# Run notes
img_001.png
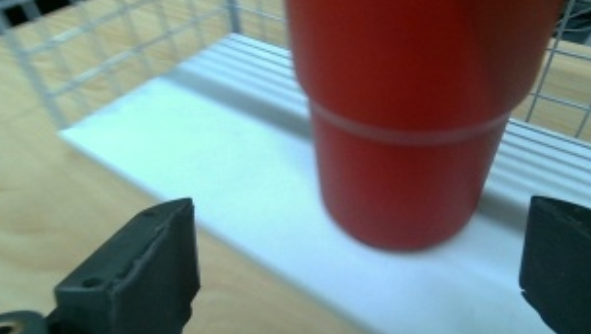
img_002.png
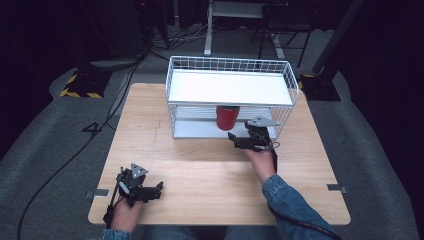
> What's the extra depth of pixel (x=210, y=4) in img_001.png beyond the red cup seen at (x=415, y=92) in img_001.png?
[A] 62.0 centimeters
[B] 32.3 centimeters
B
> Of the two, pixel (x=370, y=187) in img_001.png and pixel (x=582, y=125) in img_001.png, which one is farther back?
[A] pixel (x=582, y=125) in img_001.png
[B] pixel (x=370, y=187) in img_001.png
A
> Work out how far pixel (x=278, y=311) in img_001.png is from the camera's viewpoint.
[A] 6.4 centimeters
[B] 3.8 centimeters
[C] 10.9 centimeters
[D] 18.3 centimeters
D
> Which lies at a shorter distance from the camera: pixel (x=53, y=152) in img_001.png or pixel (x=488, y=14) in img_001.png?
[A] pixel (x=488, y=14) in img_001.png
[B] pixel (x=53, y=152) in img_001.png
A
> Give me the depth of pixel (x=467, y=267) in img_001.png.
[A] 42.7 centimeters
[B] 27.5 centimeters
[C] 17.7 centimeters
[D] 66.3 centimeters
C
